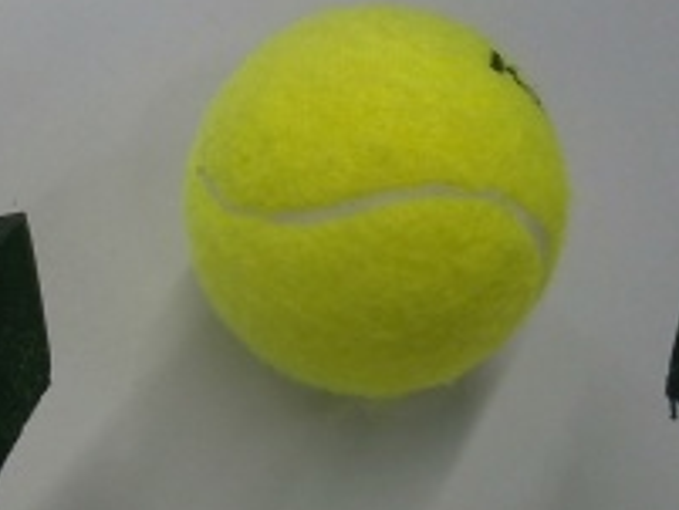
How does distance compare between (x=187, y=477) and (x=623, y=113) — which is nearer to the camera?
(x=187, y=477)

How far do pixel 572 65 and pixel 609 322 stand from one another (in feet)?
0.274

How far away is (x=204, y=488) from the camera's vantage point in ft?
0.435

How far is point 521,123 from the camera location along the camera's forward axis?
0.368ft

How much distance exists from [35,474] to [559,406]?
0.354 feet

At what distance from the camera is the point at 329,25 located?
114 mm

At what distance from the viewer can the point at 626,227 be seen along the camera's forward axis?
192 millimetres

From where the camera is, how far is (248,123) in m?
0.109

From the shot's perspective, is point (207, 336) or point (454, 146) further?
point (207, 336)

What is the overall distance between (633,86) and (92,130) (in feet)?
0.501

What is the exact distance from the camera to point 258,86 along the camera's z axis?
0.364 feet

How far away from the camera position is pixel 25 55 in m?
0.175

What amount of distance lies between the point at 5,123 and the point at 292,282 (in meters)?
0.094

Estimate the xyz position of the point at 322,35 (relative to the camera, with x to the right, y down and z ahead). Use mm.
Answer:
(-3, -33, 112)

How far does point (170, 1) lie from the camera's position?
195mm

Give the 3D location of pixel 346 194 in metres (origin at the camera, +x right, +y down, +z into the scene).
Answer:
(0.001, -0.008, 0.103)

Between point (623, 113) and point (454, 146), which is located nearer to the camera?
point (454, 146)

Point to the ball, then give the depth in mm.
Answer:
(376, 197), 102 mm
